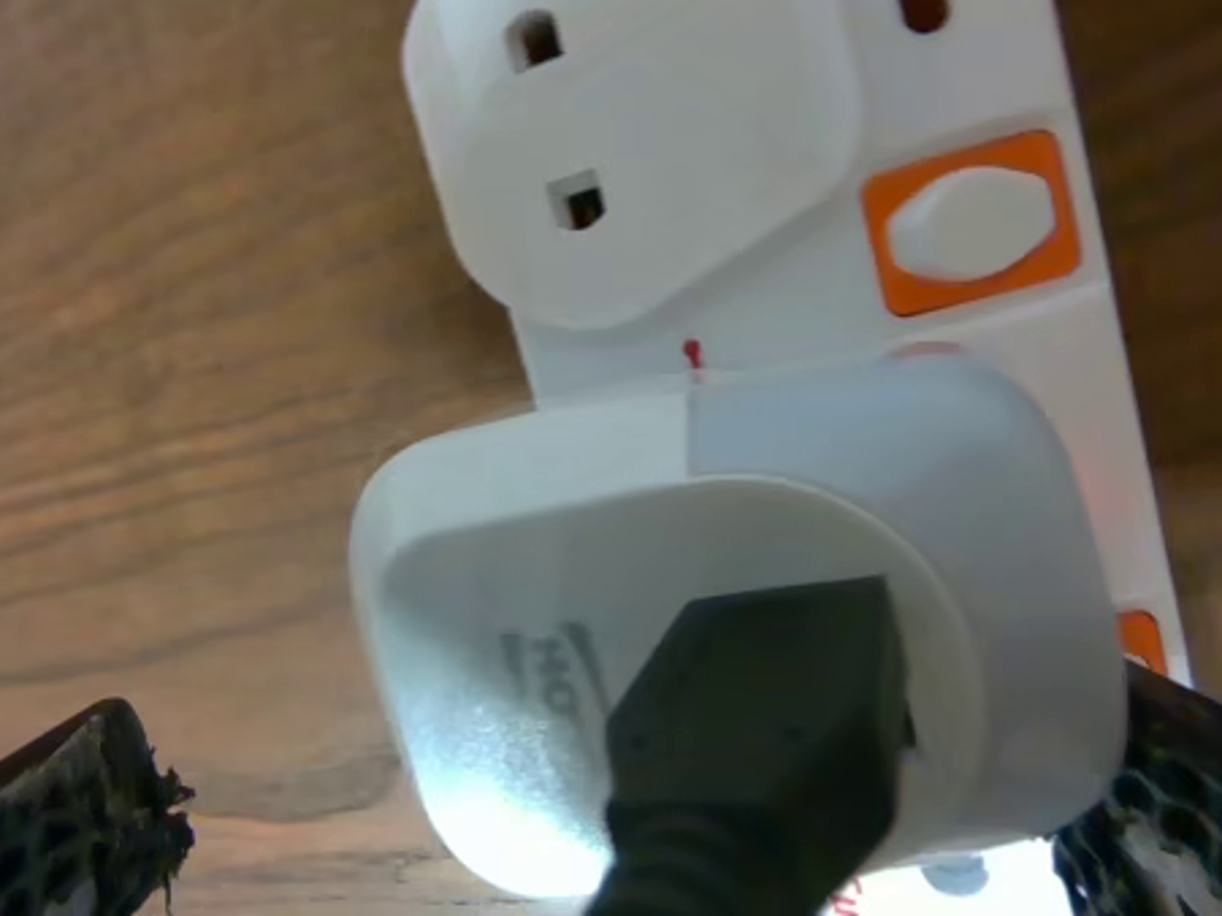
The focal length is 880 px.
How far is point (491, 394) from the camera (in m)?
0.140
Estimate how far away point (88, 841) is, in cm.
8.3
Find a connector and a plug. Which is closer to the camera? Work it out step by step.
Connector: at (760, 738), depth ~ 4.7 cm
Plug: at (632, 74), depth ~ 9.6 cm
Compare the depths: 4.7 < 9.6
Answer: connector
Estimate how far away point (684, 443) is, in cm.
7.4
